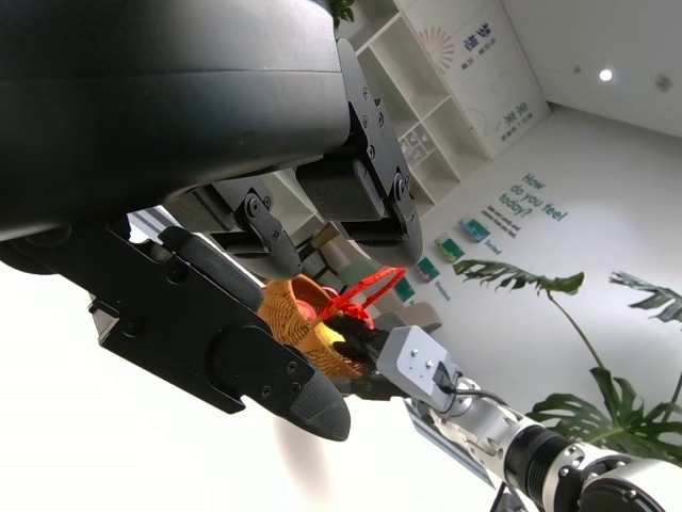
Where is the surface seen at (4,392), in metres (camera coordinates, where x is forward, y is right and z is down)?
(0.257, -0.210, 0.083)

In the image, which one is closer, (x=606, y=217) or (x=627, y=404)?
(x=627, y=404)

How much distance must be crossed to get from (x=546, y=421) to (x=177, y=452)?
1529 millimetres

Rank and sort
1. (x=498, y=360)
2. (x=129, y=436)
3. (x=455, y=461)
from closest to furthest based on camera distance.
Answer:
(x=129, y=436) → (x=455, y=461) → (x=498, y=360)

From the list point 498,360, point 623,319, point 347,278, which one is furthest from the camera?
point 347,278

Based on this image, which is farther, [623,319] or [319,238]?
[319,238]

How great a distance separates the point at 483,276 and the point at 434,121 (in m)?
2.326

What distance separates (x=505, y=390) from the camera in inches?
106.46

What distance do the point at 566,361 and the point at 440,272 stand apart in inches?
51.08

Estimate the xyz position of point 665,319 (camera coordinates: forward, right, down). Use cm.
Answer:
(177.3, 135.1, 26.9)

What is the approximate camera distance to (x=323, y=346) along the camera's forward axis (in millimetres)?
501

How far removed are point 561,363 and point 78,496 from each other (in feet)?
9.229

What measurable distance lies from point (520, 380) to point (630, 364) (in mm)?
617

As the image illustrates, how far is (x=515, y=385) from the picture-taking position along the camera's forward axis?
2683 millimetres

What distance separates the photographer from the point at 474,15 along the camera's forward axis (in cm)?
336.5

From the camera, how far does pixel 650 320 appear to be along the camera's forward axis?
2403 mm

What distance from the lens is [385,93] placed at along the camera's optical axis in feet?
13.033

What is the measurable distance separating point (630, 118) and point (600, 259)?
1.179 m

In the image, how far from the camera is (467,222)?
3.782 metres

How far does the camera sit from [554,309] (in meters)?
2.797

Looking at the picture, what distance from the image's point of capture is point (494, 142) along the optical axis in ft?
13.056

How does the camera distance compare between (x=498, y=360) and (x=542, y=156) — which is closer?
(x=498, y=360)

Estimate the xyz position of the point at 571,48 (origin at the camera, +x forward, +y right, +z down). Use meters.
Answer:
(3.101, 1.668, -1.540)
